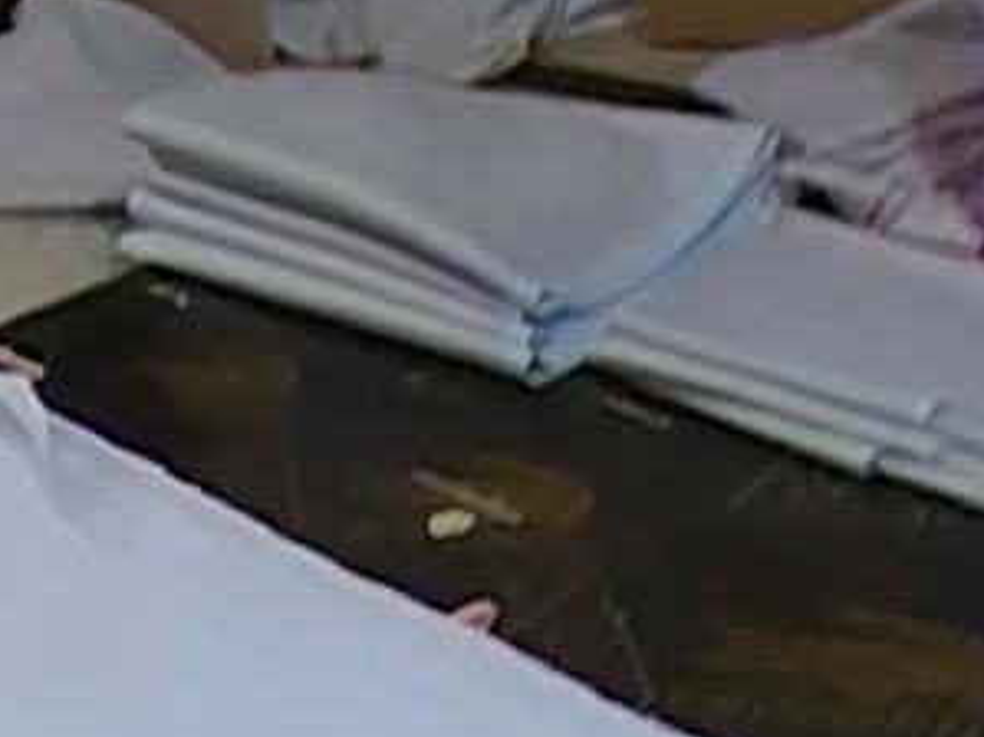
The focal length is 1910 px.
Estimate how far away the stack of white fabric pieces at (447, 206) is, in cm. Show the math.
Edge pixels: (121, 120), (775, 203)
Actual span ≈ 36.6 cm
Span in the image = √((775 - 121)² + (203 - 120)²) = 659 px
Depth = focal length · actual span / span in the image = 1910 · 36.6 / 659 = 106.1 cm
